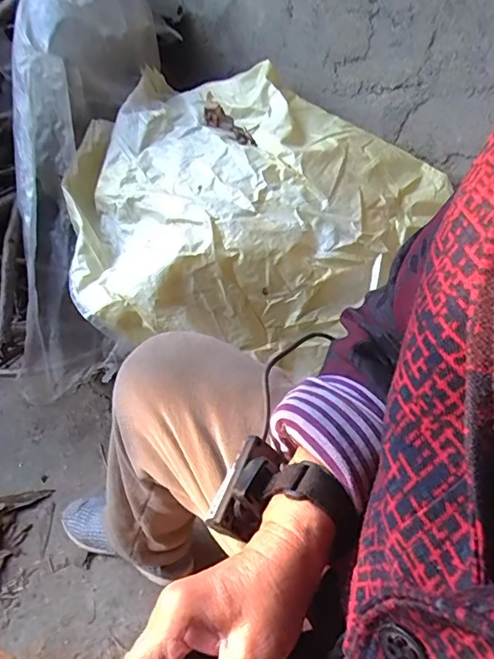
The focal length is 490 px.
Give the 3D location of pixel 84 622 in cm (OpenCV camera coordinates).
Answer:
(-24.0, 43.3, 71.7)

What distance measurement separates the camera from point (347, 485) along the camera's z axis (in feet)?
1.01

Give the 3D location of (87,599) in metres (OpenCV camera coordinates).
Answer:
(-0.243, 0.413, 0.741)

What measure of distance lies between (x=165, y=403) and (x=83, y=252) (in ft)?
1.07

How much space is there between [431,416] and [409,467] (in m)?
0.02

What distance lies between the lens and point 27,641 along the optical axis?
2.288ft

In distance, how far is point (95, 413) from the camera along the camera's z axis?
101.5 cm

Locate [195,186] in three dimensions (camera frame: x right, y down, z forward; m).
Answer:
(-0.068, -0.185, 0.630)

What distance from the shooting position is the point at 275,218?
60.4 cm

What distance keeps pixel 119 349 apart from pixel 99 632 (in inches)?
16.29

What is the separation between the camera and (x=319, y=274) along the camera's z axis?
61.0 cm

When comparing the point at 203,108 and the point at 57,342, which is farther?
the point at 57,342

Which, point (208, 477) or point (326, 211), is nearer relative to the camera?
point (208, 477)

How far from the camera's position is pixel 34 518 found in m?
0.84

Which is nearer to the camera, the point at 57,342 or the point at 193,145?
the point at 193,145

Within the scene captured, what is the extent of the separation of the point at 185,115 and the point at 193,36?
184 millimetres

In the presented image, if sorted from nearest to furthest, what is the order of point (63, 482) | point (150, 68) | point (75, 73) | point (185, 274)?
point (185, 274), point (75, 73), point (150, 68), point (63, 482)

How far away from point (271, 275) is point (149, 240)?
17.0 cm

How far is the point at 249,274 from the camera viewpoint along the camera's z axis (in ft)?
1.98

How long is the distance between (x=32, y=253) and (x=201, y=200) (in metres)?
0.28

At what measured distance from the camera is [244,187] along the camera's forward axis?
0.62 meters

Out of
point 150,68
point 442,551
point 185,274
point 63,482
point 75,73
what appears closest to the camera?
point 442,551

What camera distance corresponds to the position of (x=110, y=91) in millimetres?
732
